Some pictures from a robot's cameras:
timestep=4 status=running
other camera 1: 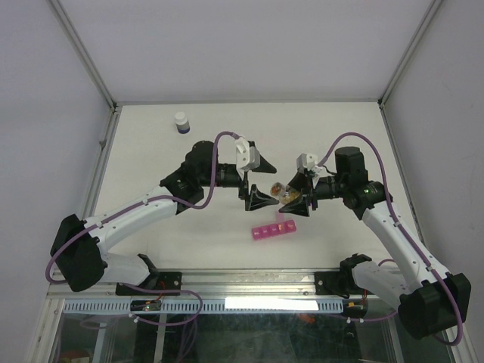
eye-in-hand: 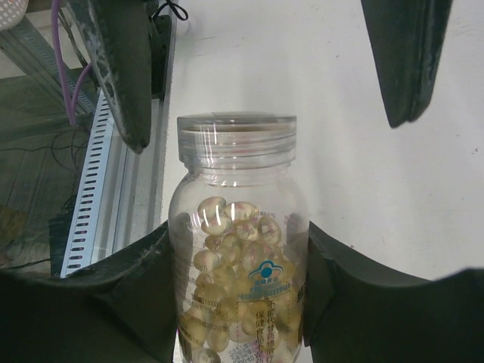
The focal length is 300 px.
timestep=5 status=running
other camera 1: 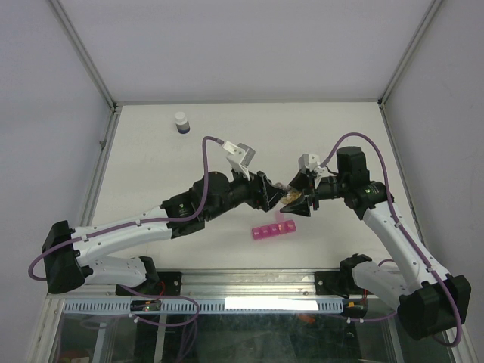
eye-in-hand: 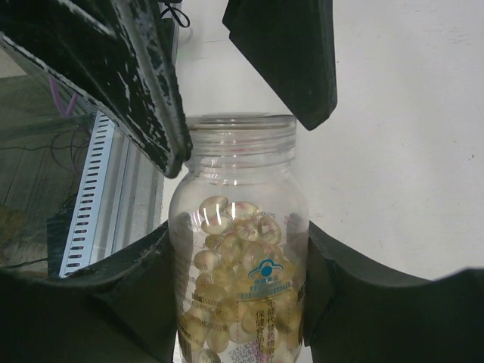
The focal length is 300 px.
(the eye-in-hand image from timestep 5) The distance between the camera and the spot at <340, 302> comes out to 7 cm.
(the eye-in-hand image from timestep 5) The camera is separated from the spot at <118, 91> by 8 cm.
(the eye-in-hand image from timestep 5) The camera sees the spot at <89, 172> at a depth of 43 cm.
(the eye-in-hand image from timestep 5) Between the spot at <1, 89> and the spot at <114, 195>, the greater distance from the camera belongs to the spot at <1, 89>.
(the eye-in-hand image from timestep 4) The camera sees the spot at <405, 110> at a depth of 9 cm.
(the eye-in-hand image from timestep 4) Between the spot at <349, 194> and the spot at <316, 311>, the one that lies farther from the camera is the spot at <349, 194>.
